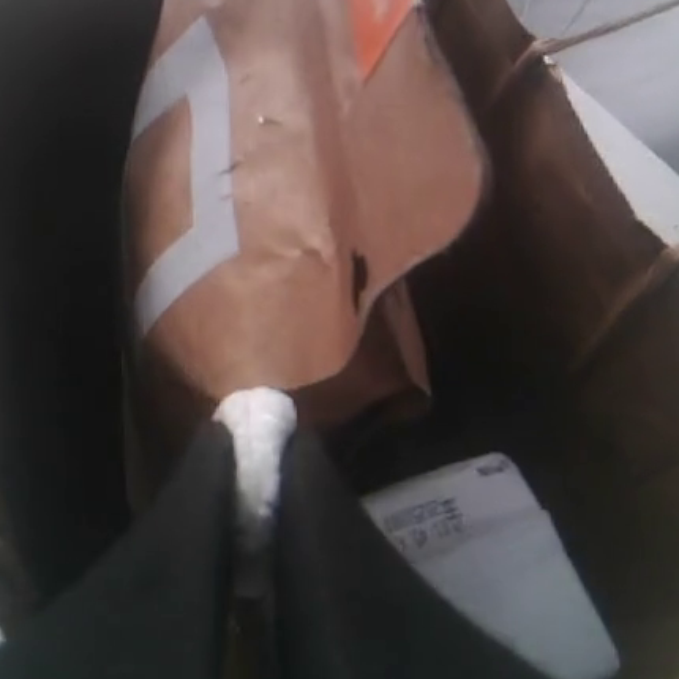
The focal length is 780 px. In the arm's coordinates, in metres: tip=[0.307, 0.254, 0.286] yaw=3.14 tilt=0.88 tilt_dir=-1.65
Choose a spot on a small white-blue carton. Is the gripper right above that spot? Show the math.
Small white-blue carton: at (480, 556)
Going straight down, the gripper lands at: (182, 641)
Error right in the image: about 0.044 m
Error up in the image: about -0.006 m (measured parallel to the ground, though from here the point appears above the landing spot)
Image right, in the arm's axes = (cos(yaw), sin(yaw)) = (cos(3.14), sin(3.14)) = (-1.000, 0.002)
Image up, in the arm's axes = (-sin(yaw), cos(yaw)) = (-0.002, -1.000)
Move = error right * image right + error up * image up = 0.044 * (-1.000, 0.002) + (-0.006) * (-0.002, -1.000) = (-0.044, 0.006) m
New position = tip + move = (0.307, 0.254) + (-0.044, 0.006) = (0.263, 0.260) m
Length of the move = sqrt((-0.044)^2 + 0.006^2) = 0.044 m
Lined up (within 0.02 m)? 0.044 >= 0.02, so no
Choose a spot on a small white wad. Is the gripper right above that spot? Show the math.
Small white wad: at (256, 427)
Going straight down, the gripper lands at: (182, 641)
Error right in the image: about -0.001 m
Error up in the image: about 0.005 m
Image right, in the arm's axes = (cos(yaw), sin(yaw)) = (cos(3.14), sin(3.14)) = (-1.000, 0.002)
Image up, in the arm's axes = (-sin(yaw), cos(yaw)) = (-0.002, -1.000)
Move = error right * image right + error up * image up = -0.001 * (-1.000, 0.002) + 0.005 * (-0.002, -1.000) = (0.001, -0.005) m
New position = tip + move = (0.307, 0.254) + (0.001, -0.005) = (0.308, 0.249) m
Length of the move = sqrt(0.001^2 + (-0.005)^2) = 0.005 m
Lined up (within 0.02 m)? 0.005 < 0.02, so yes
